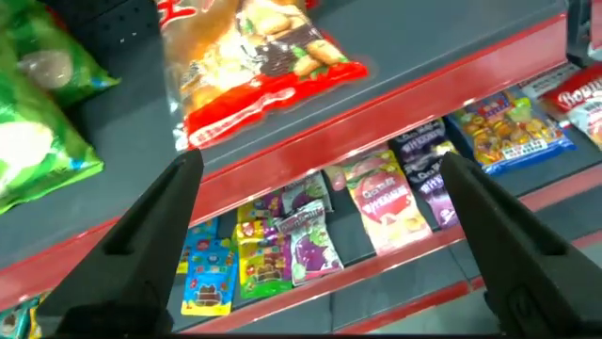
the spot at pixel (101, 28) distance from lens: 17 inches
the spot at pixel (445, 314) distance from lens: 37 inches
the spot at pixel (261, 190) distance from lens: 11 inches
the spot at pixel (359, 263) distance from lens: 24 inches
the spot at pixel (264, 144) distance from lens: 10 inches
the spot at pixel (356, 97) distance from lens: 10 inches
depth of the spot at pixel (221, 255): 26 inches
